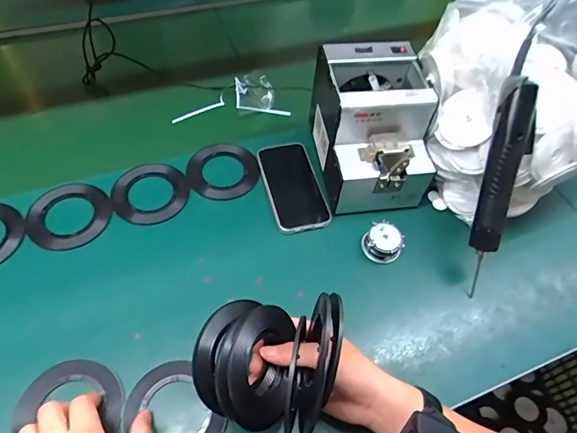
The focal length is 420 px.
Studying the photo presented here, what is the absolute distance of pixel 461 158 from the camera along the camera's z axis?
1.771ft

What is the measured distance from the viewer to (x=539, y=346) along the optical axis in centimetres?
49.4

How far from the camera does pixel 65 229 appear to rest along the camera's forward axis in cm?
54.1

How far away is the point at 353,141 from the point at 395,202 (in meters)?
0.104

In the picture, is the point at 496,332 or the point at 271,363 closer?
the point at 271,363

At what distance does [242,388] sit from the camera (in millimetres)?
362

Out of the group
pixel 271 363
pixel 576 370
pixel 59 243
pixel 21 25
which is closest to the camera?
pixel 271 363

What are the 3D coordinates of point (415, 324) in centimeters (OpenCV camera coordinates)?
(15.1, 12.9, 49.9)

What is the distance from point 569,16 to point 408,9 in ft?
2.653

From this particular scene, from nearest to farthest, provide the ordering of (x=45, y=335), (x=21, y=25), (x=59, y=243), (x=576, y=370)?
(x=45, y=335) → (x=59, y=243) → (x=21, y=25) → (x=576, y=370)

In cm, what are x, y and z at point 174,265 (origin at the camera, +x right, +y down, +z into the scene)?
(-14.1, 6.0, 52.6)

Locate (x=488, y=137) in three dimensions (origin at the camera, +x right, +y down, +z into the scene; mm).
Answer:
(240, -94, 500)

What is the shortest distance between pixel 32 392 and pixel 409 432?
36.5 cm

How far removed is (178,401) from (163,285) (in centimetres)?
13.7

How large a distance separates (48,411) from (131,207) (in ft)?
0.867

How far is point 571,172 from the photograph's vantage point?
53.3 cm

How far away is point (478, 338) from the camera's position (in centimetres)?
49.7

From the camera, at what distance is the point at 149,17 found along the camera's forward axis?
94.7 cm

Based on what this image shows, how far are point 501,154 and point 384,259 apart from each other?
0.603 feet

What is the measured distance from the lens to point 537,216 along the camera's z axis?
586 millimetres

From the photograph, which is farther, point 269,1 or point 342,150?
point 269,1

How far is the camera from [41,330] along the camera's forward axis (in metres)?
0.480

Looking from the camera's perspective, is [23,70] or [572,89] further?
[23,70]
